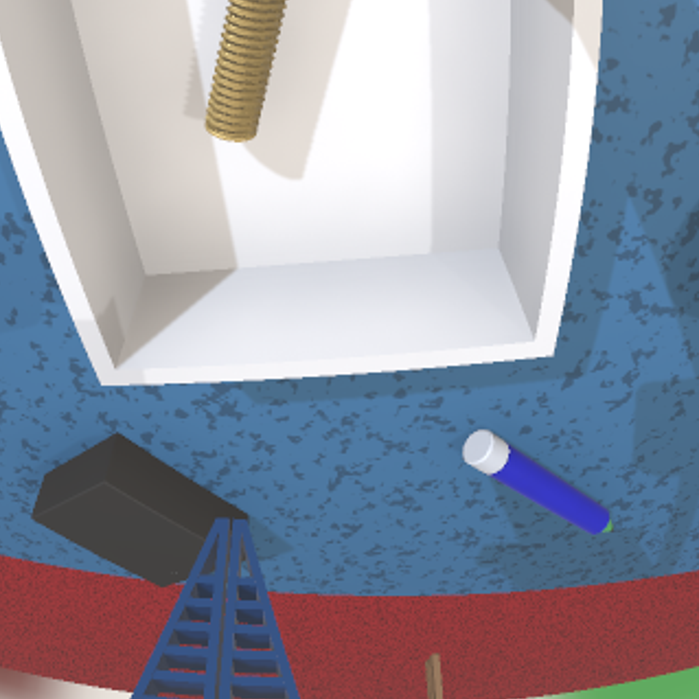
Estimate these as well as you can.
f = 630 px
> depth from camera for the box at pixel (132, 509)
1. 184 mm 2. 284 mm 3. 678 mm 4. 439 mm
2
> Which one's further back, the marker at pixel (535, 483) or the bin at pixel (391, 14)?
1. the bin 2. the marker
2
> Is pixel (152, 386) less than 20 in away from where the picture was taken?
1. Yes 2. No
1
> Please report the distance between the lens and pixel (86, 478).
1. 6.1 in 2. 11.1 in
2
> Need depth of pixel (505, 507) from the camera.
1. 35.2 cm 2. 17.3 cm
1
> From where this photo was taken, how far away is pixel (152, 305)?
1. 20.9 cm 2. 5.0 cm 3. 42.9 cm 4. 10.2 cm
1
